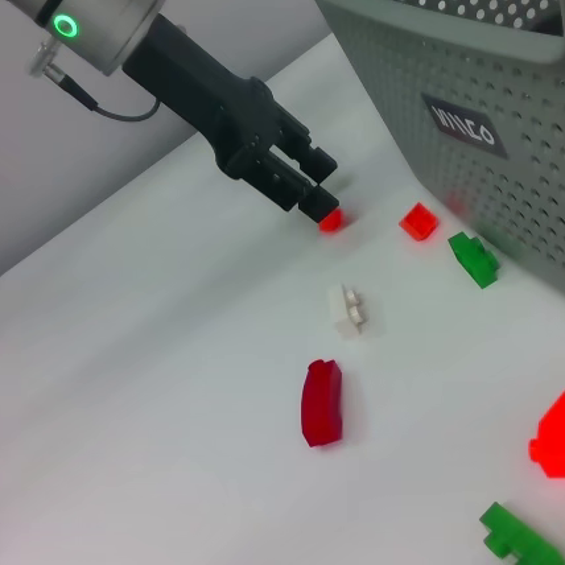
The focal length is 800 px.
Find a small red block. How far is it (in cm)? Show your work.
Location: (420, 222)
Edge pixels: (409, 212), (431, 234)
Apparent size = √((431 − 409)² + (234 − 212)²) = 31 px
Physical size ≈ 1.9 cm
Depth = focal length × physical size ÷ apparent size = 800 × 1.9 ÷ 31 = 49.0 cm
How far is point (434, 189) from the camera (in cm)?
45.9
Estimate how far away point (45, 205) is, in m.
0.79
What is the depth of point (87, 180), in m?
0.80
